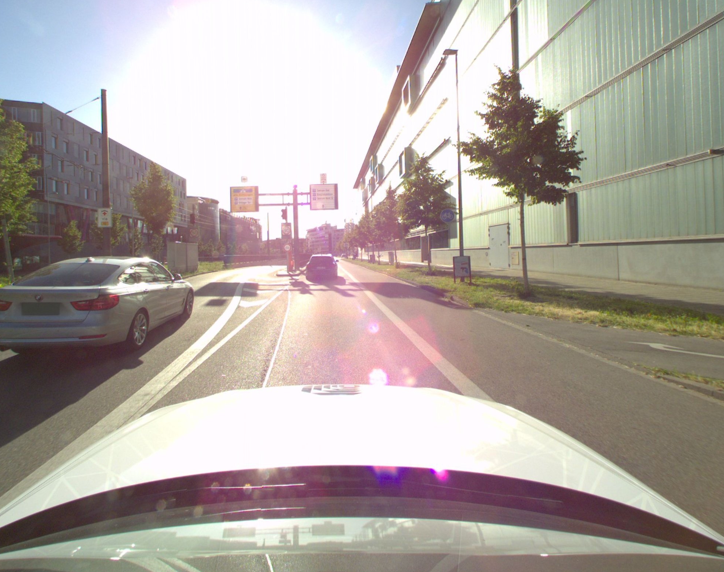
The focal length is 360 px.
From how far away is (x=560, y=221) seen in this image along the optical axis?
17.5m

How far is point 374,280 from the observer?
64.0 feet

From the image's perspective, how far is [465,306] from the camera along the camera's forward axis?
35.3 feet

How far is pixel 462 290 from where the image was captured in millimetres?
12905

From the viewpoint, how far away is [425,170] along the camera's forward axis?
19774 mm

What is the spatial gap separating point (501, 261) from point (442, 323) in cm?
1680

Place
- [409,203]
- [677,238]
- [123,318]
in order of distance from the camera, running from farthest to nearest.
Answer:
[409,203] > [677,238] > [123,318]

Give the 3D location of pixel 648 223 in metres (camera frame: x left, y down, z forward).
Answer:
(-9.56, -2.15, 13.00)

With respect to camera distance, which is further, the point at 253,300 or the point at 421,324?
the point at 253,300

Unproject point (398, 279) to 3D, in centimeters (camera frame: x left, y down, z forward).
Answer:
(-190, -44, 2061)

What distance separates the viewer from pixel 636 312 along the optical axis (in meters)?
8.44

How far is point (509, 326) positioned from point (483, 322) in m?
0.52

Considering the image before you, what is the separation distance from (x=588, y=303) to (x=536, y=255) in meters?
10.5

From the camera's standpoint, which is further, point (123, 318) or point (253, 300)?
point (253, 300)

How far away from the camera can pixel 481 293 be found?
11.8 m

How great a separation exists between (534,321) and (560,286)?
598 centimetres

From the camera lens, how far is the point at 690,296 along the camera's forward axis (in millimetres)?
10047

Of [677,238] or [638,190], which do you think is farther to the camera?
[638,190]

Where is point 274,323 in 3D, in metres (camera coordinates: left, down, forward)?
(1.98, 0.81, 7.83)

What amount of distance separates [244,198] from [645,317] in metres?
28.8

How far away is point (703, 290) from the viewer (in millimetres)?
10813

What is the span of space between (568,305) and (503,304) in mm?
1458

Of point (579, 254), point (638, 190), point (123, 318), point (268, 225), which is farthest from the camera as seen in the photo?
point (268, 225)
